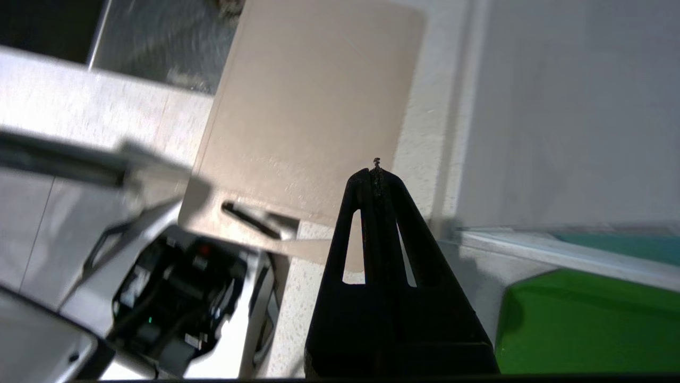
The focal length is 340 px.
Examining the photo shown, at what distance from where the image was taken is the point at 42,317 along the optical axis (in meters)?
0.388

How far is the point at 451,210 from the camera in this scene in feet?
1.368

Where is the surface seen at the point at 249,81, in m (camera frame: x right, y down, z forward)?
(-0.121, -0.147, 0.450)

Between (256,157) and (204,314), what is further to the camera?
(204,314)

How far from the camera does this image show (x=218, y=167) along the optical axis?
0.438m

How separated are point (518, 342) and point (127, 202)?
1221 mm

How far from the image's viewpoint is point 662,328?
443 mm

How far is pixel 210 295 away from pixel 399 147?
66.8cm

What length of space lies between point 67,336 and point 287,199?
0.294m

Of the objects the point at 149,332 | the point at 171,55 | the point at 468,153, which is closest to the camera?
the point at 468,153

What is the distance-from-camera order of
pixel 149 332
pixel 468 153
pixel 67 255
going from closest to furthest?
pixel 468 153
pixel 149 332
pixel 67 255

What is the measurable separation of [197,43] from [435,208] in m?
0.566

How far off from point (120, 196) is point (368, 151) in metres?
1.080

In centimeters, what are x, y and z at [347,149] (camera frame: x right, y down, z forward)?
(0.7, -5.7, 45.4)

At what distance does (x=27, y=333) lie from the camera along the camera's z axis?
0.378 meters

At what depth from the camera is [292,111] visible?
452 mm

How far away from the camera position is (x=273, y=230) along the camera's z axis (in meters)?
0.446

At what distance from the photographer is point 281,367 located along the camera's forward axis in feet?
1.372

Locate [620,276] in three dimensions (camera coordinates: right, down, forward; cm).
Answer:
(35.1, 10.5, 42.6)

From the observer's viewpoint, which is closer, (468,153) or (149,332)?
(468,153)

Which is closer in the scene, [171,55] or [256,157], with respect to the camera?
[256,157]

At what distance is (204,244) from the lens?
3.010 ft

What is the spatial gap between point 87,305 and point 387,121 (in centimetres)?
95.9
